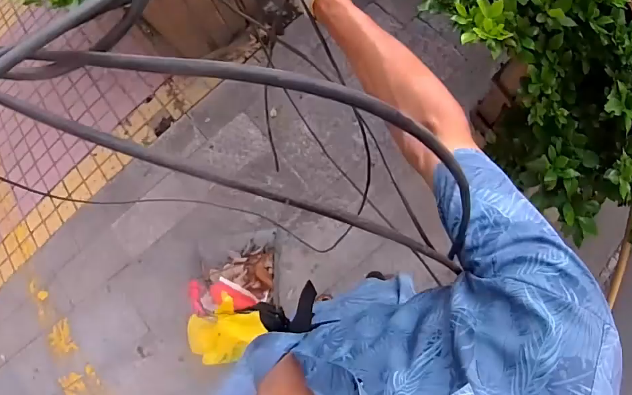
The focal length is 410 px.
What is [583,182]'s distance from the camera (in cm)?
72.6

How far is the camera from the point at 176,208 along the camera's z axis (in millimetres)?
1751

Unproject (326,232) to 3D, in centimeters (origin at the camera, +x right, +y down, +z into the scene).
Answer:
(4.4, 13.9, 165.2)

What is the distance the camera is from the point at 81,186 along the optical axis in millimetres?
1747

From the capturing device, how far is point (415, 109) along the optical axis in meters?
0.419

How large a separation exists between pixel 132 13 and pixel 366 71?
14.32 inches

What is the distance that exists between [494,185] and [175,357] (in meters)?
1.631

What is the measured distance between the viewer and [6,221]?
1.820 m

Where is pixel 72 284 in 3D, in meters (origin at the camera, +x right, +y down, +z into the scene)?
(-1.138, 0.442, 1.695)

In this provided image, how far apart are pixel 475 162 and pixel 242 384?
11.78 inches

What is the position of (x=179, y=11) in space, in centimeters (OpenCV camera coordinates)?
(-57.4, -83.1, 162.9)

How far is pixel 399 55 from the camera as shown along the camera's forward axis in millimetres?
438

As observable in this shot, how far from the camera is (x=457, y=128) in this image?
0.393 metres

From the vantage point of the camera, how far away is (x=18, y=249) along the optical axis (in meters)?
1.786

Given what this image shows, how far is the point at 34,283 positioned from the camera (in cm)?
170.4
